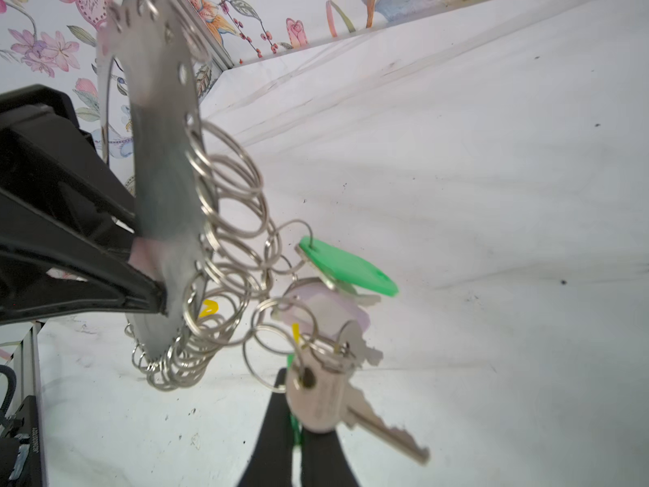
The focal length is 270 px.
How far does the camera sit from the keys at pixel (320, 396)? [centimeters]
Approx. 8.0 centimeters
Estimate the camera's range to the spot at pixel (192, 289). [centimeters]
Approx. 8.4 centimeters
If I'm looking through this camera, how far away is the spot at pixel (122, 367)? [centimeters]
Approx. 33.8 centimeters
Does the gap between the lens and the spot at pixel (153, 279) exceed 5 centimeters? Yes or no?
Yes
Depth comparison between the spot at pixel (573, 307) and the spot at pixel (82, 444): which is farther?
The spot at pixel (82, 444)
For this image, determine the depth of the spot at pixel (379, 442). [centimeters]
Approx. 18.7 centimeters
What depth would a depth sensor at the camera report for the spot at pixel (545, 436)? [centimeters]
Approx. 15.9 centimeters
What distance separates the spot at pixel (573, 307) from the keys at pixel (320, 396)? [centimeters]
Approx. 17.2 centimeters
